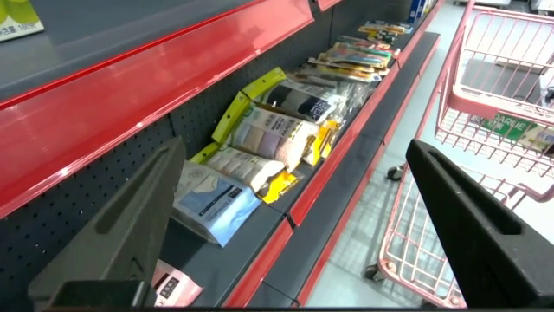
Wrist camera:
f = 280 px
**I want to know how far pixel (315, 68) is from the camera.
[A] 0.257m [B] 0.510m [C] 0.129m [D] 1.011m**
[D]

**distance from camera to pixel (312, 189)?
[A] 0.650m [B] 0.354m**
[A]

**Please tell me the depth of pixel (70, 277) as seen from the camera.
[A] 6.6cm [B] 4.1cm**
[A]

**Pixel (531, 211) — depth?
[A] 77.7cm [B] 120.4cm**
[B]

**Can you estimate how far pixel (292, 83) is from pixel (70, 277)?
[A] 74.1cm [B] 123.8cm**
[A]

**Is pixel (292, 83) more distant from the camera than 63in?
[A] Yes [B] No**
[B]

